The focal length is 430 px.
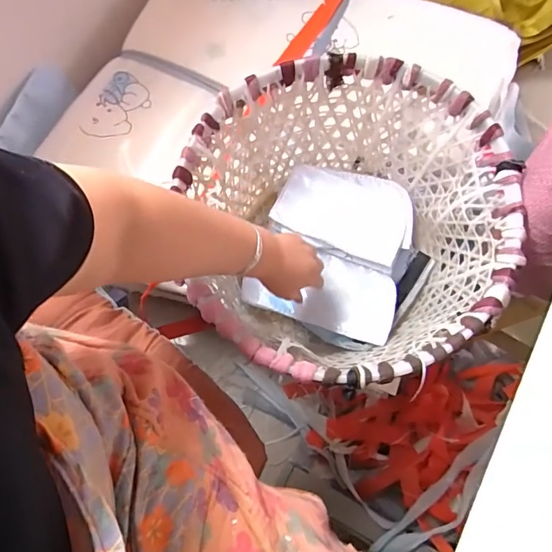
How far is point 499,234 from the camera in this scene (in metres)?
0.534

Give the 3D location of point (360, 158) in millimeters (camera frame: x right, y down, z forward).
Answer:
(145, -200, 737)

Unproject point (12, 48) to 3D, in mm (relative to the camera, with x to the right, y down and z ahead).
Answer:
(-440, -380, 721)

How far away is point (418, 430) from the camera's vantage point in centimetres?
83.5

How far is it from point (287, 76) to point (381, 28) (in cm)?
46.4

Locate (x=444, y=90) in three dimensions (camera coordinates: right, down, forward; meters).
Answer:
(0.221, -0.243, 0.566)

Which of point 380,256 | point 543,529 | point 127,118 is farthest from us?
point 127,118

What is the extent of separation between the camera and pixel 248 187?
723 mm

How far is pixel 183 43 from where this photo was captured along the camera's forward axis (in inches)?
34.89

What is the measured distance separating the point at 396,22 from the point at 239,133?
53.4 centimetres

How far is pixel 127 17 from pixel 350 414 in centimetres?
93.6

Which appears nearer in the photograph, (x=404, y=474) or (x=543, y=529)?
(x=543, y=529)

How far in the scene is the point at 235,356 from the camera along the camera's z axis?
971 millimetres

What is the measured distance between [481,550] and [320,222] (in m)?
0.515

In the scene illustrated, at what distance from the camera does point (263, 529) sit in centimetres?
31.0

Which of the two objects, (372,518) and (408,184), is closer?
(408,184)

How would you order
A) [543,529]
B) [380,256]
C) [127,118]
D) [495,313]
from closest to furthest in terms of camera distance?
[543,529], [495,313], [380,256], [127,118]

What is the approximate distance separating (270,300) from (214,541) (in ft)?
1.256

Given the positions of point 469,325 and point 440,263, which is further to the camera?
point 440,263

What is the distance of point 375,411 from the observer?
0.851 m

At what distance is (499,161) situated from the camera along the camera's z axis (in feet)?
1.784

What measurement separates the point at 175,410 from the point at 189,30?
820 millimetres

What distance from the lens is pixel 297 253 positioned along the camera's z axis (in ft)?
1.723
